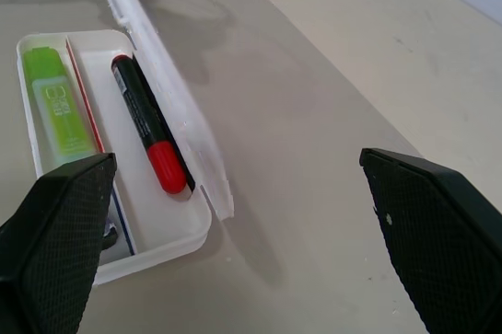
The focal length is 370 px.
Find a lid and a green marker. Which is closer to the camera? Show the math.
Lid: pixel (42, 63), depth ≈ 27.1 cm
Green marker: pixel (69, 138), depth ≈ 23.9 cm
Comparison: 23.9 < 27.1
Closer: green marker
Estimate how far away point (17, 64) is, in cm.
29.8
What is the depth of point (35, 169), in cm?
23.7
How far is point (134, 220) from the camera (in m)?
0.226
